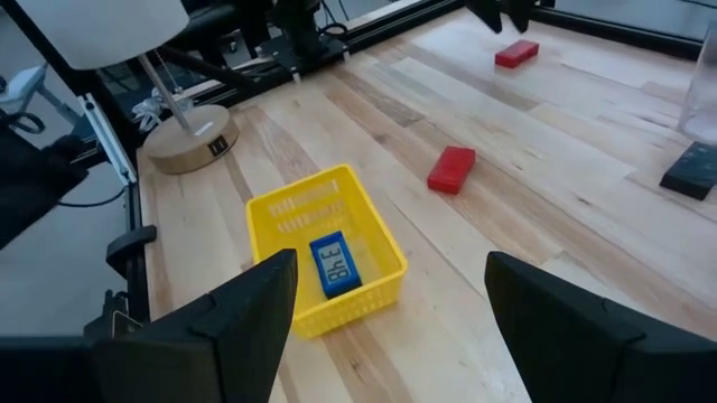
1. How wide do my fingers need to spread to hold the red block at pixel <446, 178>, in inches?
Approx. 1.4 inches.
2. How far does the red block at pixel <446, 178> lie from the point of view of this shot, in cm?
Approx. 39.4 centimetres.
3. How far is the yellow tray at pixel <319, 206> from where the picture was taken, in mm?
Approx. 389 millimetres.
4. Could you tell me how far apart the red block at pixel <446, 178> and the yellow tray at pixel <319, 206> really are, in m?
Approx. 0.140 metres.
